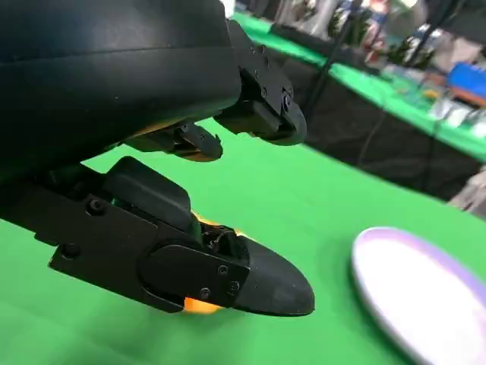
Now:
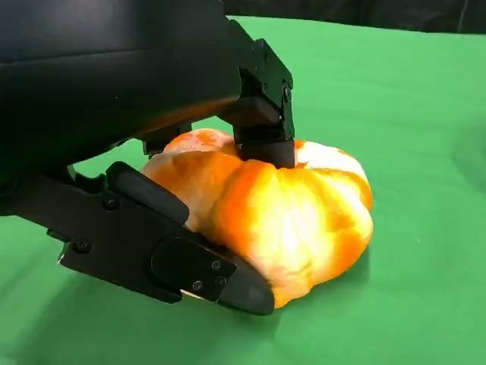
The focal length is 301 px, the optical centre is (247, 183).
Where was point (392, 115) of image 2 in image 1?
[293, 221]
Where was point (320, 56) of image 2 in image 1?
[262, 162]
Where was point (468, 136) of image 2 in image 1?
[328, 245]
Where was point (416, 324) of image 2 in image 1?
[272, 336]
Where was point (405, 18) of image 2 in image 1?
[331, 133]
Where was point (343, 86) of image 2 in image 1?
[271, 191]
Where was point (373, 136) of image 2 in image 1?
[279, 232]
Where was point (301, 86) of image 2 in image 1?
[245, 183]
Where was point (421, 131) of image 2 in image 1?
[306, 235]
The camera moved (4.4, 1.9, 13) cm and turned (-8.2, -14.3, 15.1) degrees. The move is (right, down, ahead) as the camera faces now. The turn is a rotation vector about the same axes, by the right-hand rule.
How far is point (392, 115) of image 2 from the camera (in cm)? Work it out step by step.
In image 1: (293, 221)
Lens distortion: small
Without the rotation = (293, 221) rotated by (8.2, 14.3, -15.1) degrees = (377, 155)
Parallax in y = 155 − 115 = 40 px
Pixels from centre = 155 − 183 = -28 px
Depth = (focal length × move down − pixels from centre × move ahead) / parallax = (301 × 1.9 − (-28) × 13) / 40 = (571.9 − (-364)) / 40 = 935.9 / 40 = 23.4 cm
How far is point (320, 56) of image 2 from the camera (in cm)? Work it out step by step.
In image 1: (262, 162)
Lens distortion: small
Without the rotation = (262, 162) rotated by (8.2, 14.3, -15.1) degrees = (328, 103)
Parallax in y = 103 − 56 = 47 px
Pixels from centre = 103 − 183 = -80 px
Depth = (focal length × move down − pixels from centre × move ahead) / parallax = (301 × 1.9 − (-80) × 13) / 47 = (571.9 − (-1040)) / 47 = 1611.9 / 47 = 34.3 cm
